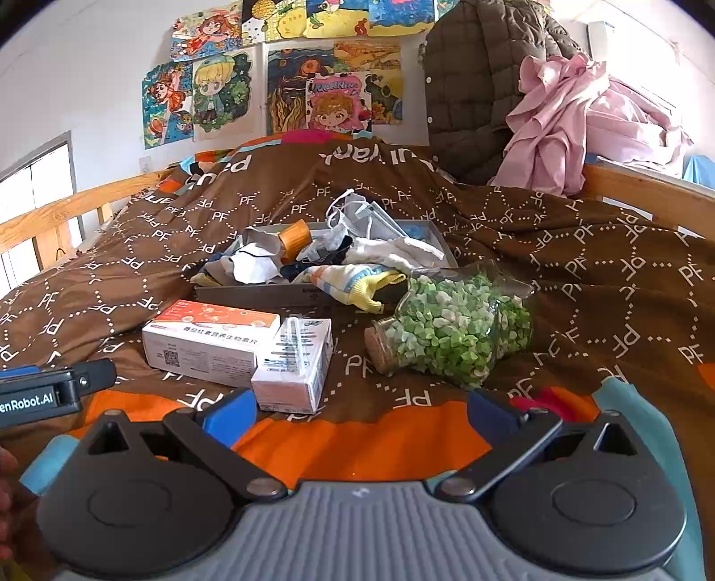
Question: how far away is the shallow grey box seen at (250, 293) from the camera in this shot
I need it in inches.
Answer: 16.0 in

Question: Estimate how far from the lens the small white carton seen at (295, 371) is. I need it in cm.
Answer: 27.7 cm

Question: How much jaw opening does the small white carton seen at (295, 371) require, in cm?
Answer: 6.5 cm

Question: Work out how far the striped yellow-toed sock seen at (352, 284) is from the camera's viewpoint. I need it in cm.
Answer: 35.7 cm

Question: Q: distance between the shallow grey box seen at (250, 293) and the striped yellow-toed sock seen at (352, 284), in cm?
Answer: 14.1 cm

